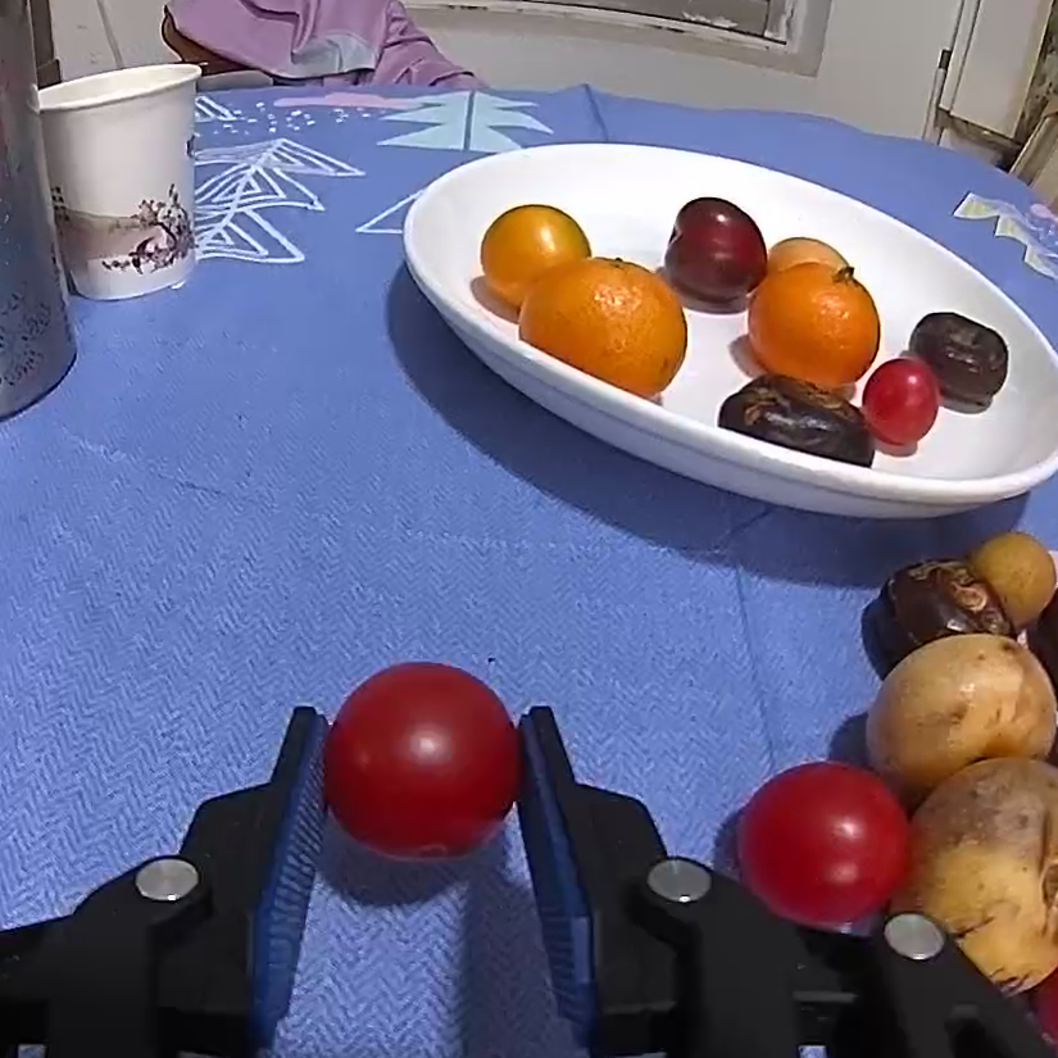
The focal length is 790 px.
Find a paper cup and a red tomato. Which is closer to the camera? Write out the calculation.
Paper cup: pixel (113, 130), depth ≈ 23.6 cm
Red tomato: pixel (419, 749), depth ≈ 10.8 cm
Depths: 10.8 < 23.6
Closer: red tomato
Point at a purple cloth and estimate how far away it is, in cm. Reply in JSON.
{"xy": [299, 32], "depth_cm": 91.2}
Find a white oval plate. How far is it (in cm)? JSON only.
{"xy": [626, 194], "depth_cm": 33.3}
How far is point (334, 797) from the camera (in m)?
0.114
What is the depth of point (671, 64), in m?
1.175
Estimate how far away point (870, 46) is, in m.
1.101
